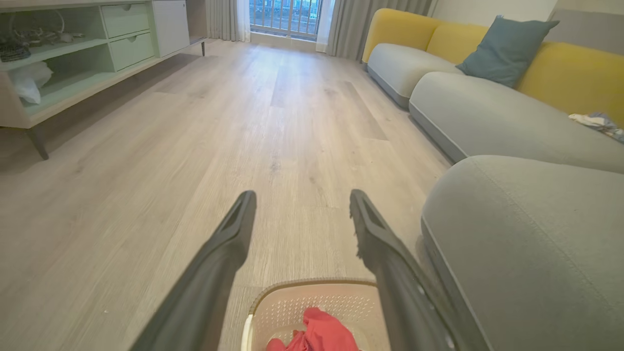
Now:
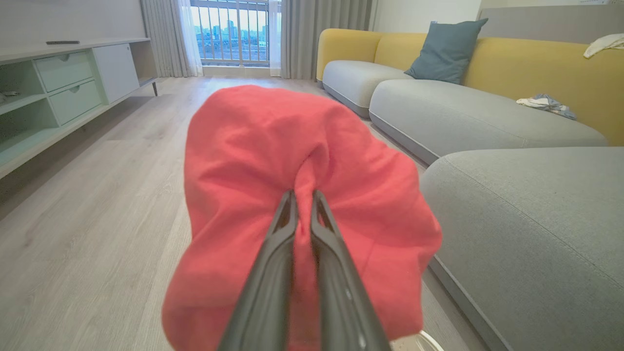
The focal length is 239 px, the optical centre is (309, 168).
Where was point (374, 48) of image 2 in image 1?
[429, 35]
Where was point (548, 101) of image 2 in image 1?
[603, 122]
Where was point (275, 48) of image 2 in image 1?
[325, 23]
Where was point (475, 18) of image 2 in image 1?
[545, 19]
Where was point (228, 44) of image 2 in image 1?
[279, 12]
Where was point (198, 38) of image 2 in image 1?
[250, 3]
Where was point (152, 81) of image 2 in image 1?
[201, 40]
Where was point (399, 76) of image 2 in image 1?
[449, 70]
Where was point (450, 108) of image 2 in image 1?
[494, 111]
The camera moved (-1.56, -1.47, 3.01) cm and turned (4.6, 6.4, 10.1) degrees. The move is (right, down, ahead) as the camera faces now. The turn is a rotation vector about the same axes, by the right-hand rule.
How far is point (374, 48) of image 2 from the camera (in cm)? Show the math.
Match in image 1: (429, 35)
Lens distortion: small
Without the rotation = (429, 35) rotated by (-4.6, -6.4, -10.1) degrees = (372, 49)
Shift in x = 372 - 374 = -2 px, too small to triangulate
Depth by eye ≈ 273.6 cm
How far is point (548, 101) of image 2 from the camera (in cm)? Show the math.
Match in image 1: (603, 122)
Lens distortion: too large to triangulate
Depth by eye ≈ 105.0 cm
